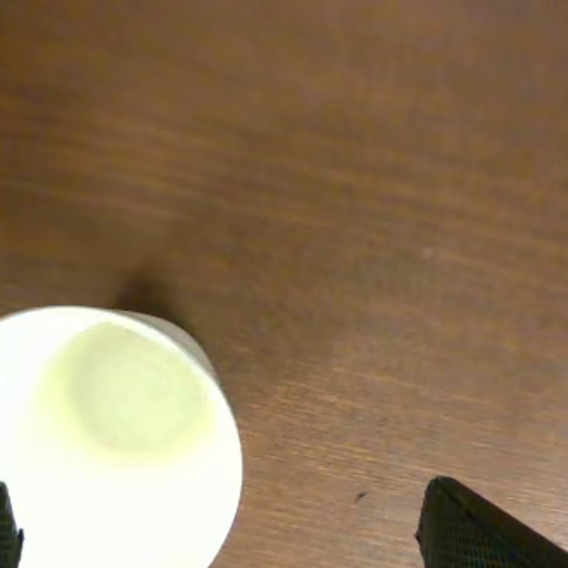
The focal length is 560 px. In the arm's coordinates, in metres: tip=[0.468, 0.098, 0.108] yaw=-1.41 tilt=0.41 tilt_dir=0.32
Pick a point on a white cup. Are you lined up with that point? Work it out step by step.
White cup: pixel (71, 408)
Spot straight below the gripper: (242, 387)
Error right in the image ≈ -0.061 m
Error up in the image ≈ -0.007 m
Image right, in the arm's axes = (cos(yaw), sin(yaw)) = (cos(-1.41), sin(-1.41)) = (0.160, -0.987)
Image up, in the arm's axes = (-sin(yaw), cos(yaw)) = (0.987, 0.160)
Move = error right * image right + error up * image up = -0.061 * (0.160, -0.987) + (-0.007) * (0.987, 0.160) = (-0.017, 0.059) m
Goal = tip + move = (0.468, 0.098) + (-0.017, 0.059) = (0.451, 0.157) m
Distance to move = sqrt((-0.017)^2 + 0.059^2) = 0.061 m
Lined up (within 0.02 m)? 0.061 >= 0.02, so no
